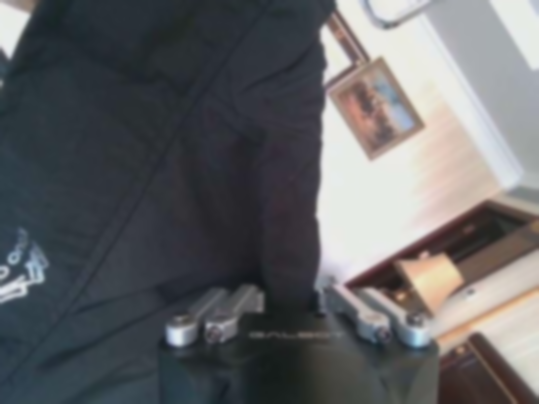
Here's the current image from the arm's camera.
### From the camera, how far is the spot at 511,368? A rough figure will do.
The distance between the camera and the spot at 511,368 comes out to 1.6m.

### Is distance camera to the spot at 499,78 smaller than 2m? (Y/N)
N

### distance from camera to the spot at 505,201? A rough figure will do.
In camera coordinates, the spot at 505,201 has a depth of 3.2m.

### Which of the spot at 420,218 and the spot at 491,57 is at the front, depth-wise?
Between the spot at 420,218 and the spot at 491,57, the one closer to the camera is the spot at 491,57.

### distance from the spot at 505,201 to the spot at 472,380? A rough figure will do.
The spot at 505,201 and the spot at 472,380 are 2.1m apart.

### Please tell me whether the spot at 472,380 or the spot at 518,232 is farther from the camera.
Of the spot at 472,380 and the spot at 518,232, the camera is farther from the spot at 518,232.

